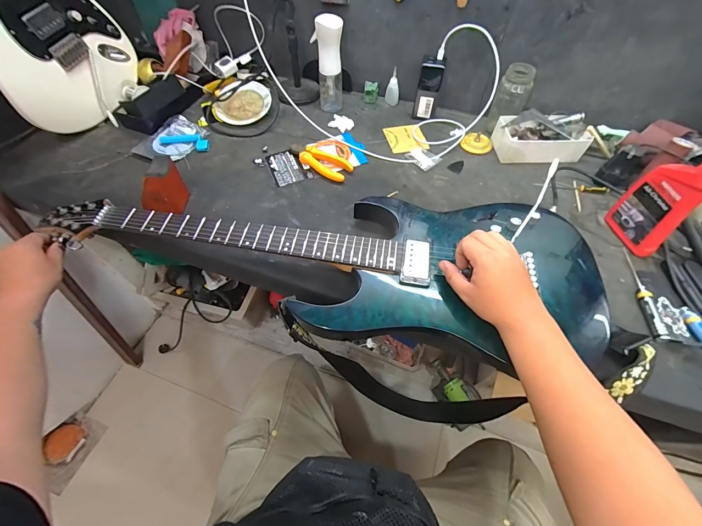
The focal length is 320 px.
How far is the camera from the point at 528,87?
0.668 metres

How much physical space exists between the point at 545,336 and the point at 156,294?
3.838ft

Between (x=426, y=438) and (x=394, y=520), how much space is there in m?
0.812

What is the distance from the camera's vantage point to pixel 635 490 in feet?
0.909

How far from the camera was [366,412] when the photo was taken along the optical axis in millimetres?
1103

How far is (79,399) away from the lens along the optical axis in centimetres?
107.3

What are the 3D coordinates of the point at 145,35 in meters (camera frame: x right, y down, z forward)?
(-0.614, -0.679, 0.944)

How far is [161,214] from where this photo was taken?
54.8 cm

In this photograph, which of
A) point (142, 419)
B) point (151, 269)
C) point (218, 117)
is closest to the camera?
point (218, 117)

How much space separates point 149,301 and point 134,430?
0.462 meters

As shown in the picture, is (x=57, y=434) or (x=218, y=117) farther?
(x=57, y=434)

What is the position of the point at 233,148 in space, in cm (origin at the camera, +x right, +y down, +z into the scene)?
(-27.0, -26.3, 72.5)

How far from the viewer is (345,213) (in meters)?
0.622

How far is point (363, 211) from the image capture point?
0.585m

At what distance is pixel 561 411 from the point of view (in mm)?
338

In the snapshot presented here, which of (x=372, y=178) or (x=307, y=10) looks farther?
(x=307, y=10)

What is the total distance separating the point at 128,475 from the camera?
105.6 cm

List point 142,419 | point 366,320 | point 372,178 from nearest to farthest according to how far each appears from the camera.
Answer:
point 366,320 → point 372,178 → point 142,419

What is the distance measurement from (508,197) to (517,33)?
34.5 centimetres

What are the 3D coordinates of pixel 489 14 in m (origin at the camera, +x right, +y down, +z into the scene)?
(0.282, -0.505, 0.641)

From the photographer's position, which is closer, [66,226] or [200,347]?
[66,226]

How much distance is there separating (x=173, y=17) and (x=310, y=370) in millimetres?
974

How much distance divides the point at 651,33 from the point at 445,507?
0.925 m
